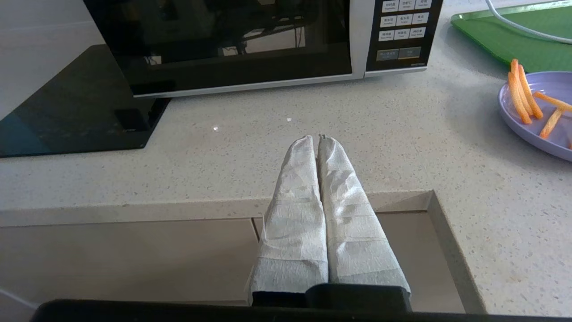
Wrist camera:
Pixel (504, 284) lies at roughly 25 cm from the camera.
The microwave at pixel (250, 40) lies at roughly 43 cm from the camera.
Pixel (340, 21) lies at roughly 41 cm from the camera.
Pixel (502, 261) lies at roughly 26 cm from the camera.
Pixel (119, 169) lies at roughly 40 cm from the camera.
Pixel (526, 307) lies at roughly 24 cm from the camera.
